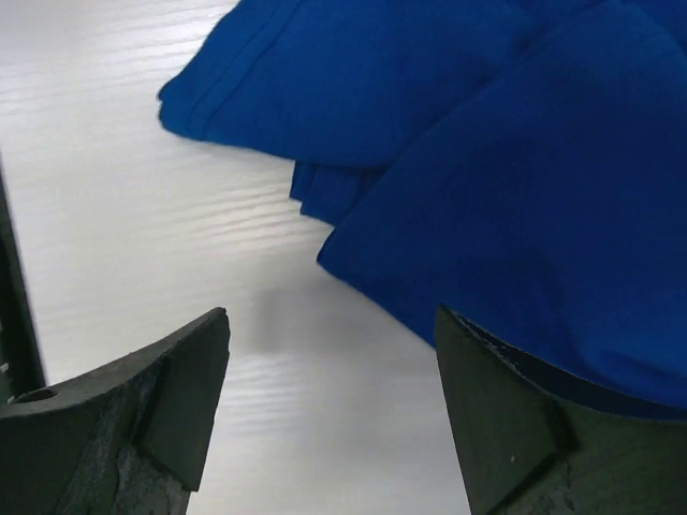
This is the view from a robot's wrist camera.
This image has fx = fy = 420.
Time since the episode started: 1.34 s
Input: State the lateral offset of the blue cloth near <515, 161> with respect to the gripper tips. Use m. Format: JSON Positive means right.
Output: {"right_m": 0.065}
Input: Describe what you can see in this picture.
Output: A folded, rumpled blue cloth lies on a pale, wood-grained surface, with my two dark gripper fingers at the bottom of the view.
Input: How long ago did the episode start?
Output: The episode started 1.34 s ago.
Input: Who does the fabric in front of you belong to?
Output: I can't tell who owns it from a photo.
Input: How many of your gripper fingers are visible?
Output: Two fingers.
